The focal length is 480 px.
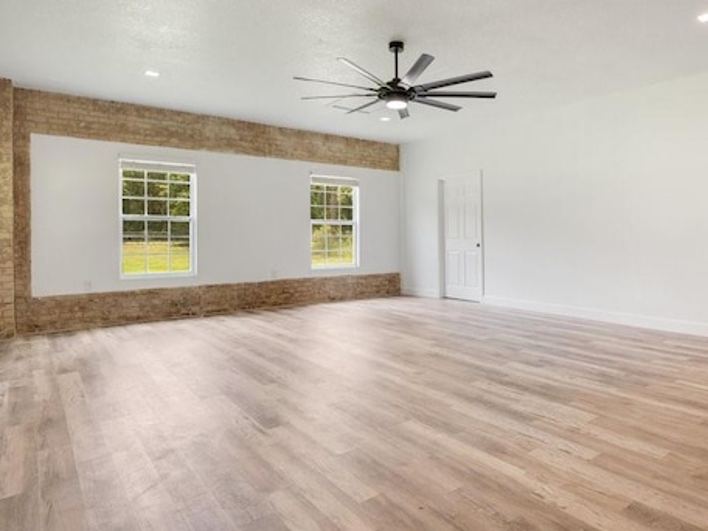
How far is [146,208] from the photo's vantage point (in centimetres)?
701

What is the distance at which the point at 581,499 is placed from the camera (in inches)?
79.8

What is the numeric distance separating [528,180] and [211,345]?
16.0 feet

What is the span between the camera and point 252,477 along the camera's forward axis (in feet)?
7.92

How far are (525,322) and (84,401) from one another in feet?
15.7

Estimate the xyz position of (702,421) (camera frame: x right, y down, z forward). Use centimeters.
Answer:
(214, 96, 275)

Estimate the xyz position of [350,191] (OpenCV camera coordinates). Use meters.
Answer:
(-0.04, -1.38, 8.90)

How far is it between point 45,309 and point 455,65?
5.71 m

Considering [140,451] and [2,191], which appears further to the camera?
[2,191]

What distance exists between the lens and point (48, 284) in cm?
643

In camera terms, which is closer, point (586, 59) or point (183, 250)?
point (586, 59)

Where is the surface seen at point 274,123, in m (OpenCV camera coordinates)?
(-1.25, -2.29, 7.80)

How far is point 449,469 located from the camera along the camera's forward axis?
2359 mm

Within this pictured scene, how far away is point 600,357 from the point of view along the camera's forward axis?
4.25 meters

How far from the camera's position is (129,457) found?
8.89 ft

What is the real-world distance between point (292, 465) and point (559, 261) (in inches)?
205

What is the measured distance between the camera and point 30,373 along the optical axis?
4.53 meters

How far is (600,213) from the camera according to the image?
19.6 feet

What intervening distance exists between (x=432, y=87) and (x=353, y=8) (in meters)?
0.88

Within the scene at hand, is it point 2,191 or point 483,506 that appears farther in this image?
point 2,191

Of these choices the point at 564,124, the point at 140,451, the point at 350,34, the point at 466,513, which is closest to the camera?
the point at 466,513

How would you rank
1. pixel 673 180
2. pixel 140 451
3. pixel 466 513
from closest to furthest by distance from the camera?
pixel 466 513 → pixel 140 451 → pixel 673 180

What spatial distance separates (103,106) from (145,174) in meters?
0.99
